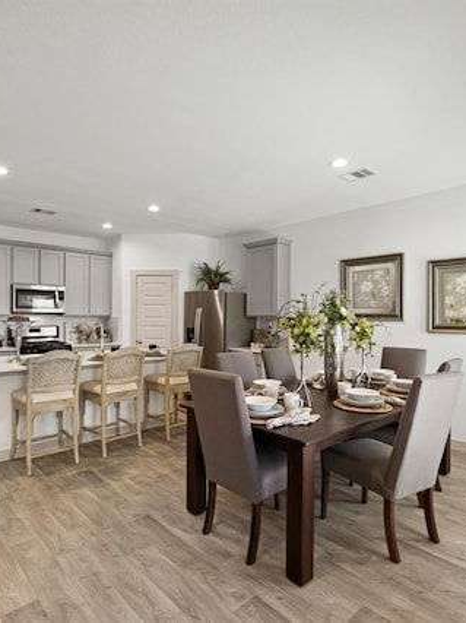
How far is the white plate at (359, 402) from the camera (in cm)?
259.9
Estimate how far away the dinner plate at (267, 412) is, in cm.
233.8
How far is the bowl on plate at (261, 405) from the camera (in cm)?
238.3
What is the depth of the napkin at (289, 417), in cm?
222.5
